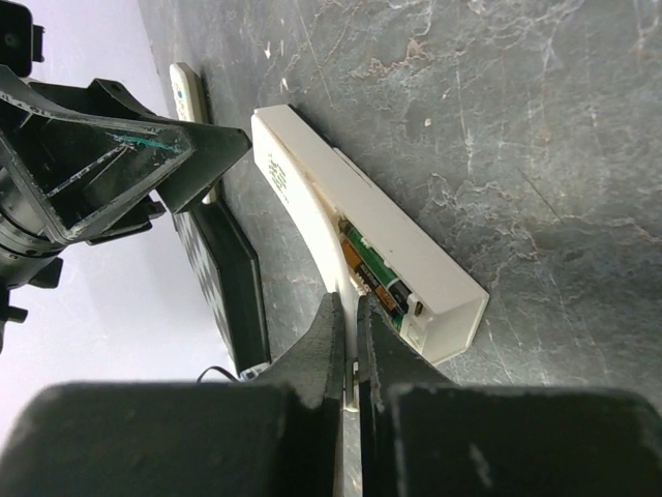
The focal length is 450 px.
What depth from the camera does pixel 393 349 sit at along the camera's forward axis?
0.310 feet

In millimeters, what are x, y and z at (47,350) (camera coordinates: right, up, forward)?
(-459, -166, 749)

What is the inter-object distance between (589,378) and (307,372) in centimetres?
7.6

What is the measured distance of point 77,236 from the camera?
23.3 cm

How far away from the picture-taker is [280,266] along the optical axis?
13.90 inches

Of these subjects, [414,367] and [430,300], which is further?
[430,300]

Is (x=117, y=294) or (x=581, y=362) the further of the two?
(x=117, y=294)

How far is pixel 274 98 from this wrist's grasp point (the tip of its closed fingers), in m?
0.157

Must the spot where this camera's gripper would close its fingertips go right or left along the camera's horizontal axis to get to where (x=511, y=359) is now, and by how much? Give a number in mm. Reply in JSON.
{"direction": "right", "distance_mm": 48}

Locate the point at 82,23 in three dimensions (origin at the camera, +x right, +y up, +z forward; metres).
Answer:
(-0.376, 0.341, 0.698)

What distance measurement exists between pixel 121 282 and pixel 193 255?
0.288 metres

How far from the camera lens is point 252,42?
267mm

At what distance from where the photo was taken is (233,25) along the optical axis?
0.951ft

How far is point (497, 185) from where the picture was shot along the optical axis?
0.121 m

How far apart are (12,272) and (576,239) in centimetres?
33.9

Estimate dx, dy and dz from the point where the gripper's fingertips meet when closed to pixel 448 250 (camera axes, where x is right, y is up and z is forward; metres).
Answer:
(0.032, 0.017, 0.000)

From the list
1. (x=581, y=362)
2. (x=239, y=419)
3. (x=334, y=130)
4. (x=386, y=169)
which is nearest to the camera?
(x=239, y=419)

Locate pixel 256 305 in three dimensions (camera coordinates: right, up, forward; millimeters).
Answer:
(-74, -57, 450)

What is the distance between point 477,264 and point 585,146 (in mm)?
53

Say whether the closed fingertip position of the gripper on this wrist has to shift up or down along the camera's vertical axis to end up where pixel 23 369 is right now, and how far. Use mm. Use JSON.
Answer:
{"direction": "down", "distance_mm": 175}

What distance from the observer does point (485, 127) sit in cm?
11.9

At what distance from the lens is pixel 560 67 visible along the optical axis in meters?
0.094

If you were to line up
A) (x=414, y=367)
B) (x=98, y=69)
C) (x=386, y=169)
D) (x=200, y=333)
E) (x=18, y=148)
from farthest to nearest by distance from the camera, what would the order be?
(x=200, y=333)
(x=98, y=69)
(x=18, y=148)
(x=386, y=169)
(x=414, y=367)

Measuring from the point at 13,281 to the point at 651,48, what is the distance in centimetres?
36.7

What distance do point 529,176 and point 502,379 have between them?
69 millimetres

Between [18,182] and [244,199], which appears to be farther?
[244,199]

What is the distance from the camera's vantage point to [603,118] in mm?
89
